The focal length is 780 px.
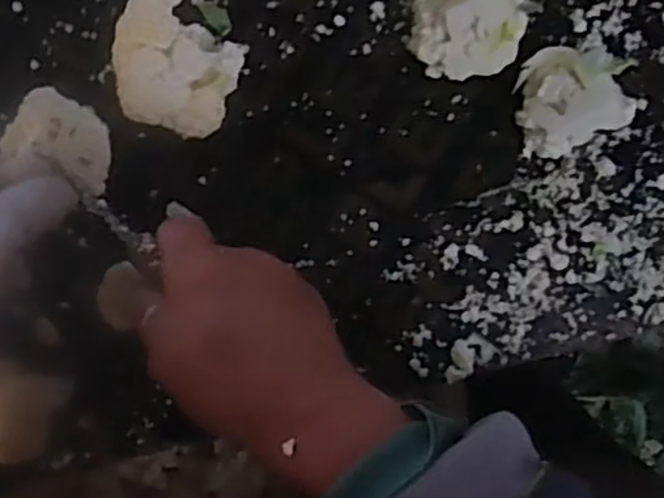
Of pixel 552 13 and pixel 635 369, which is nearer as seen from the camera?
pixel 552 13

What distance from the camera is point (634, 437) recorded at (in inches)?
31.78

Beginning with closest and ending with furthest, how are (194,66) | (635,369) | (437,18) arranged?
(194,66)
(437,18)
(635,369)

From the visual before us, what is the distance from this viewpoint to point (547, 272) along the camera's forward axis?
441mm

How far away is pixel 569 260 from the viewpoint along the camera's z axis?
446 millimetres

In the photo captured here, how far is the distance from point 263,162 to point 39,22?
13.9cm

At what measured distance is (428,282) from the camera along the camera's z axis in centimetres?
43.1

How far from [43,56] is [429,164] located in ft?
0.702

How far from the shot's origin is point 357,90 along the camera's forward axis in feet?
1.430

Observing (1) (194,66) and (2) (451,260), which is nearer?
(1) (194,66)

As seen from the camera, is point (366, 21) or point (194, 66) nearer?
point (194, 66)

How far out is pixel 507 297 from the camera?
437mm

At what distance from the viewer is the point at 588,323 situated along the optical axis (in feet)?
1.466

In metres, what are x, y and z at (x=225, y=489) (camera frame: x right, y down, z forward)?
(-0.078, 0.175, 0.556)

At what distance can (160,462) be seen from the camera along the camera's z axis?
1.770 feet

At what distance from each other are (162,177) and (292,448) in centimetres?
18.4

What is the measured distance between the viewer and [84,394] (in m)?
0.392

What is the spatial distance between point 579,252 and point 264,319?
0.214 meters

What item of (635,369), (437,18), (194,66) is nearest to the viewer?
(194,66)

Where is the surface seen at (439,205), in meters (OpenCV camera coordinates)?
(0.058, -0.023, 0.437)

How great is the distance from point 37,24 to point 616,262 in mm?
343

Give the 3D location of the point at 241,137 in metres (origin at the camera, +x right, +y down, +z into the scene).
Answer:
(-0.050, -0.059, 0.424)

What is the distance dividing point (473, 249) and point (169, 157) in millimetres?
172
